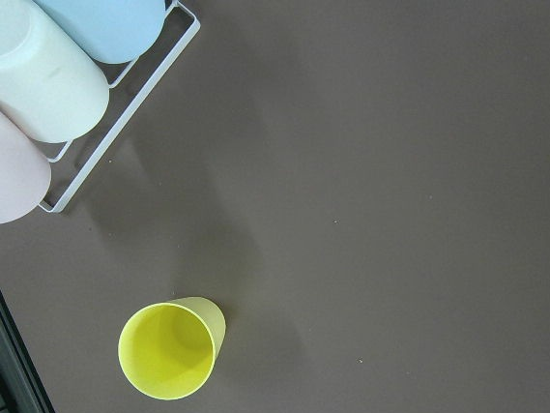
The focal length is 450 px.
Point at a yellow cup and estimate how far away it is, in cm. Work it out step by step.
Location: (170, 342)
Opposite edges: (164, 302), (182, 396)
Apparent span = √((182 - 164)² + (396 - 302)²) = 96 px
Real span ≈ 8.3 cm
Distance = focal length × real span / apparent span = 450 × 8.3 / 96 = 38.9 cm
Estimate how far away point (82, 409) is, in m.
0.43
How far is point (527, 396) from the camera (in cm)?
41.6
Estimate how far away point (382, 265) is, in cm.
41.5
